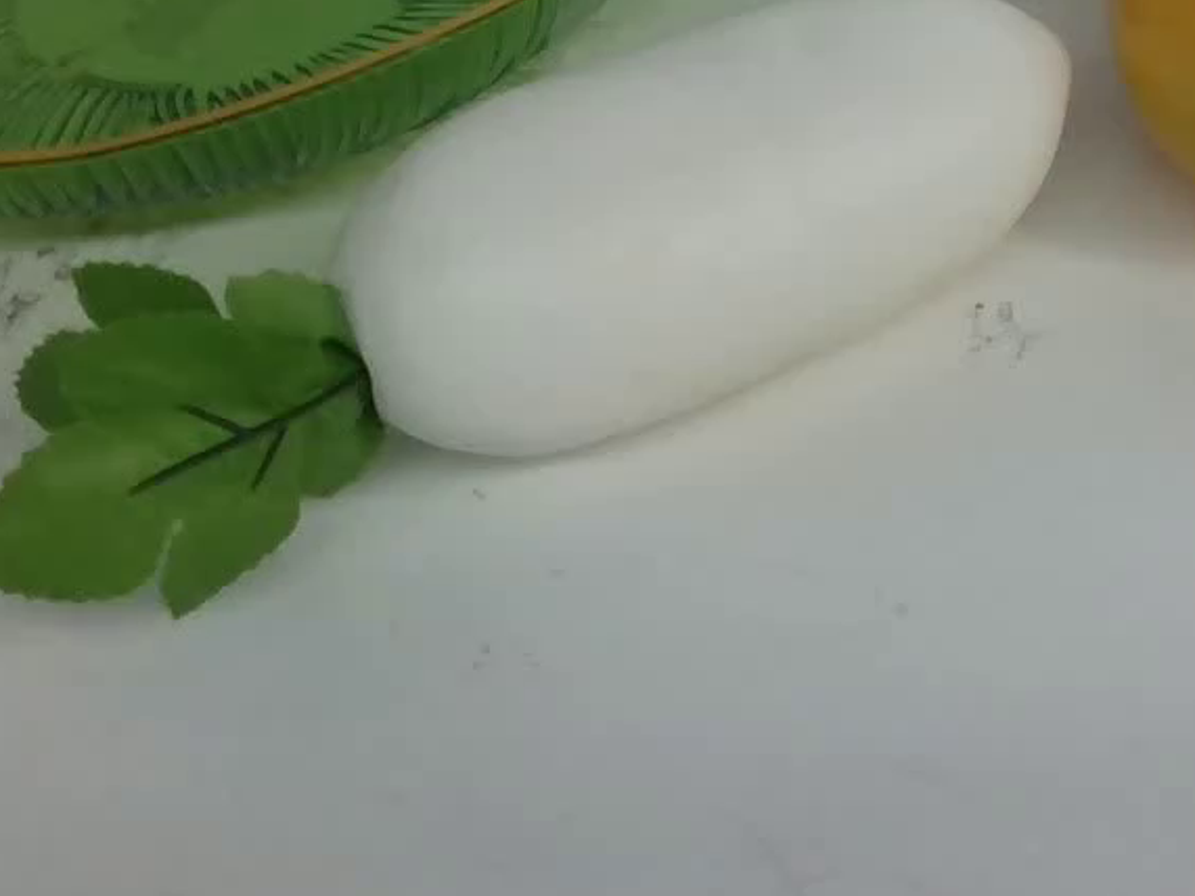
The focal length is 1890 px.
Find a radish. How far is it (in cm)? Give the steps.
Location: (704, 206)
Edge pixels: (358, 340), (1070, 76)
Apparent span = √((1070 - 358)² + (340 - 76)²) = 759 px
Actual span ≈ 12.0 cm
Distance from the camera = focal length · actual span / apparent span = 1890 · 12.0 / 759 = 29.9 cm
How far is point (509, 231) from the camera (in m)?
0.279
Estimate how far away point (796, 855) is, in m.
0.250
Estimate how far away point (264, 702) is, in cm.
28.4
